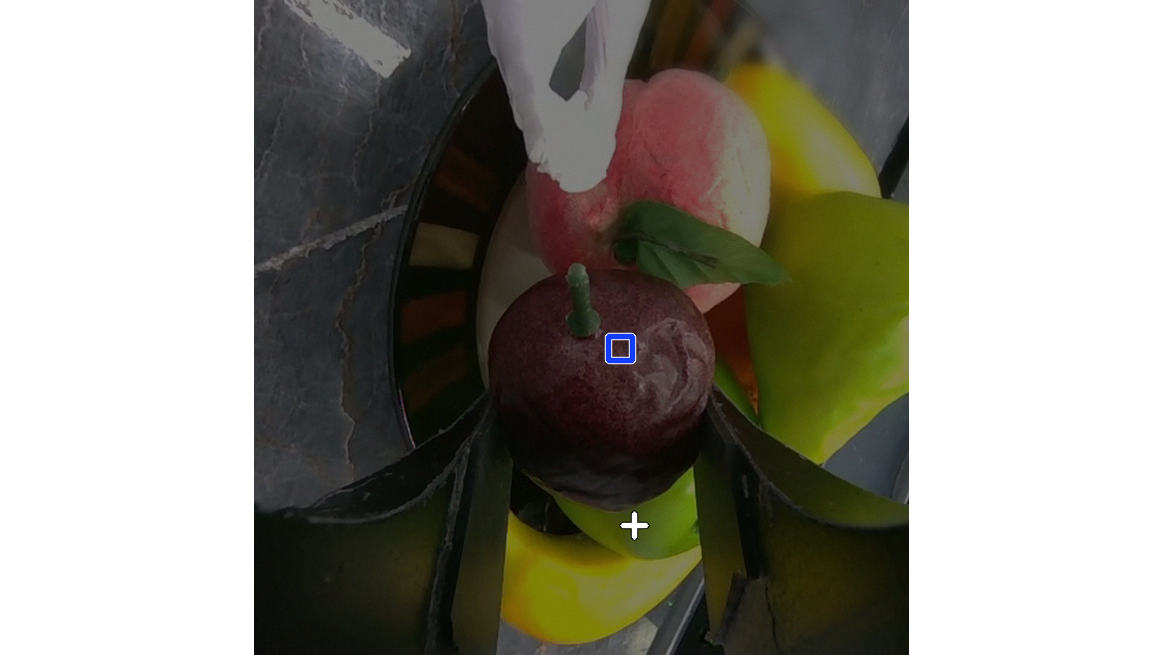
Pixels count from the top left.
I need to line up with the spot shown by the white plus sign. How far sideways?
Right 0.8 cm.
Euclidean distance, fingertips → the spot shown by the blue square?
About 4.2 cm.
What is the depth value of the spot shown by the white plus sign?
About 16.2 cm.
